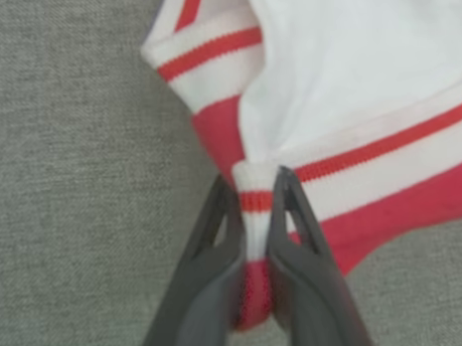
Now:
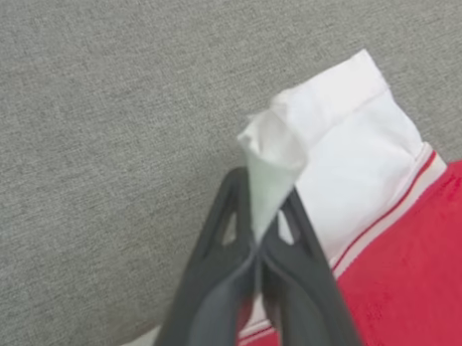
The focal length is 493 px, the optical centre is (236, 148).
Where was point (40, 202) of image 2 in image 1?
out of view
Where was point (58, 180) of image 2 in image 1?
out of view
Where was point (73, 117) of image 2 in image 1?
out of view
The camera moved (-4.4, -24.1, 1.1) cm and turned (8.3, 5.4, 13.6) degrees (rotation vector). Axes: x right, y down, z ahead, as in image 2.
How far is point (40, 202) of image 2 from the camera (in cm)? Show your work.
Same point in image 1: out of view, so can't triangulate
Depth ≈ 19.9 cm
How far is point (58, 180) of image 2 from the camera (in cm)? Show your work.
Same point in image 1: out of view, so can't triangulate
Depth ≈ 20.4 cm
